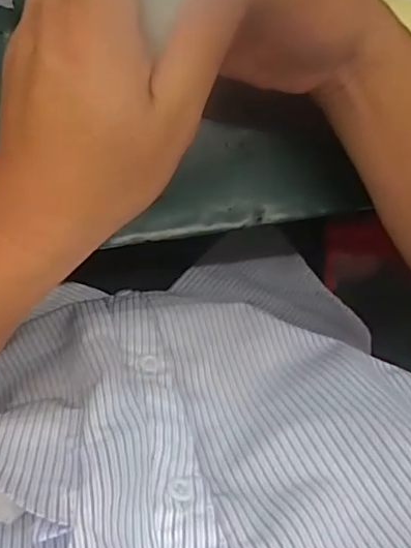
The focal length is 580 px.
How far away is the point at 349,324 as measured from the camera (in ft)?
1.916

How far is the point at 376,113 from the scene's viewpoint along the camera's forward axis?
32.3 cm

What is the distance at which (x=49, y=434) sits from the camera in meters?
0.276

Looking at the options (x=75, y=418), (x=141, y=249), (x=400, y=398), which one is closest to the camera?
(x=75, y=418)

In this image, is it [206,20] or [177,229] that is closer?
[206,20]

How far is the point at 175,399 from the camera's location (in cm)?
30.8

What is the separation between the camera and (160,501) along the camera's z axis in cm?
25.1

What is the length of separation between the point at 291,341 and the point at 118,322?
0.353ft

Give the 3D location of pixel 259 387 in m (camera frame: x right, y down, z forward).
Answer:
(0.028, 0.062, 0.331)

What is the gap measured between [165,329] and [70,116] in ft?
0.620

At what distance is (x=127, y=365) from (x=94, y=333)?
0.032 metres

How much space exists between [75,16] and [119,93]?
0.099 feet

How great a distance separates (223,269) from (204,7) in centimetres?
34.7

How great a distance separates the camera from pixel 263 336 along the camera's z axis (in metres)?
0.371

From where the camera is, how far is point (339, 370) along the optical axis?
0.348 metres

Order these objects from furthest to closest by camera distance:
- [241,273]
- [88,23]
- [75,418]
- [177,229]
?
1. [241,273]
2. [177,229]
3. [75,418]
4. [88,23]

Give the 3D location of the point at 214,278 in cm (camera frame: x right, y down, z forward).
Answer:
(0.7, 0.4, 52.5)

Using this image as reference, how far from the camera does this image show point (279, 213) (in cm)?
37.6

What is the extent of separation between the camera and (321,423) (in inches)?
12.10

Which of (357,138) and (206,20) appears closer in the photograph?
(206,20)

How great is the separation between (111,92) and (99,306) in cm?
20.1

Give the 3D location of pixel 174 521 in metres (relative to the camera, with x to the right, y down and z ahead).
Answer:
(-0.014, 0.102, 0.245)
